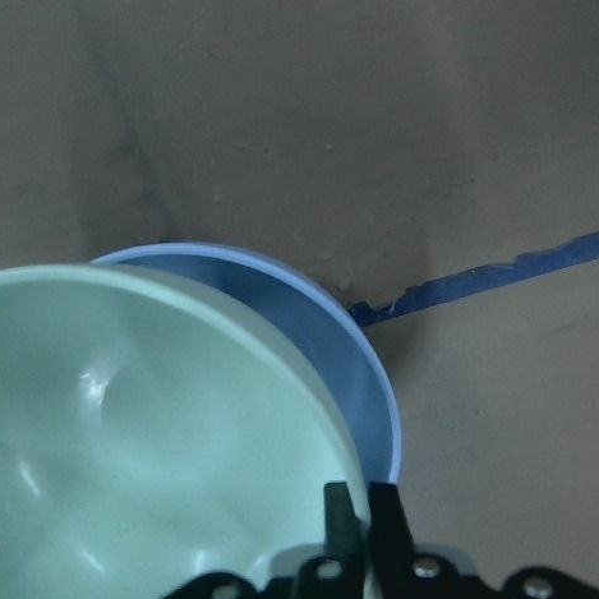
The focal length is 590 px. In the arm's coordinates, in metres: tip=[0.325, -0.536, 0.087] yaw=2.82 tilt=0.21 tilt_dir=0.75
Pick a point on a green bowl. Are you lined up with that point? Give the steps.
Green bowl: at (119, 437)
Spot straight below the gripper: (367, 409)
Error right in the image ≈ -0.083 m
Error up in the image ≈ 0.004 m
Image right, in the arm's axes = (cos(yaw), sin(yaw)) = (cos(2.82), sin(2.82)) = (-0.949, 0.316)
Image up, in the arm's axes = (-sin(yaw), cos(yaw)) = (-0.316, -0.949)
Move = error right × image right + error up × image up = -0.083 × (-0.949, 0.316) + 0.004 × (-0.316, -0.949) = (0.078, -0.030) m
Target = tip + move = (0.325, -0.536) + (0.078, -0.030) = (0.403, -0.566) m
Length of the move = √(0.078² + (-0.030)²) = 0.084 m
Lined up (within 0.02 m)? 0.084 ≥ 0.02, so no
